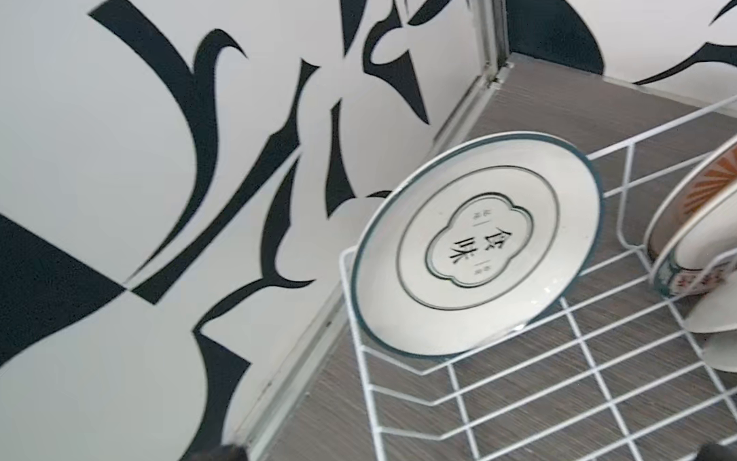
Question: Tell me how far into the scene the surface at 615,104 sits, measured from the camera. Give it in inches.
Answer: It's about 18.8 in away.

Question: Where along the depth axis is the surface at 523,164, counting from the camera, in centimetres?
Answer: Somewhere near 28.8 cm.

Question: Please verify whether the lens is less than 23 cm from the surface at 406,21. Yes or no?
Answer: no

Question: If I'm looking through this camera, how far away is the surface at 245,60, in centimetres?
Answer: It's 35.8 cm away.

